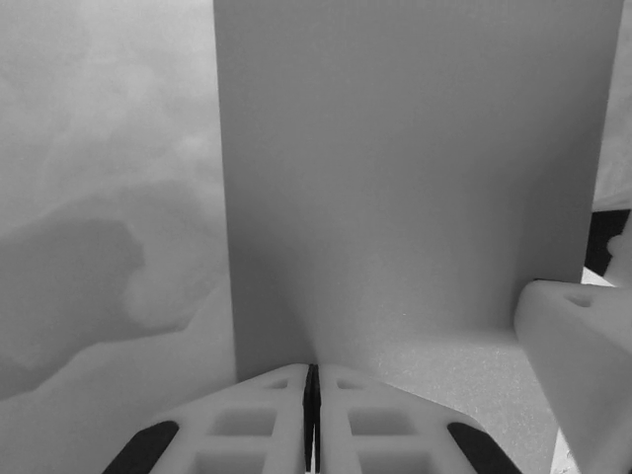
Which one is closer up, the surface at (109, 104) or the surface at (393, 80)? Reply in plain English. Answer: Of the surface at (109, 104) and the surface at (393, 80), the shallower in depth is the surface at (109, 104).
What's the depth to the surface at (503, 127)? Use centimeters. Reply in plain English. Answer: From the viewpoint of this photo, the surface at (503, 127) is 9.4 centimeters away.
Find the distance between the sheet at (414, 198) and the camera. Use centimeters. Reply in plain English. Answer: The sheet at (414, 198) appears at a camera distance of 9.2 centimeters.
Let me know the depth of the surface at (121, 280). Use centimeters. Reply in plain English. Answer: Measured from the camera, the surface at (121, 280) is 7.0 centimeters away.
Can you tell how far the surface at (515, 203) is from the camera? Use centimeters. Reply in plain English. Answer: Measured from the camera, the surface at (515, 203) is 9.9 centimeters away.
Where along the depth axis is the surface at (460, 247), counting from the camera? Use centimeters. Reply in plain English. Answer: The scene depth at the surface at (460, 247) is 9.8 centimeters.
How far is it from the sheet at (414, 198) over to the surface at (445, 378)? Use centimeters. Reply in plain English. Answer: The segment joining the sheet at (414, 198) and the surface at (445, 378) has a length of 5.2 centimeters.
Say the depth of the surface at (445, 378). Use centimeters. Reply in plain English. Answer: Relative to the camera, the surface at (445, 378) sits at a depth of 10.6 centimeters.
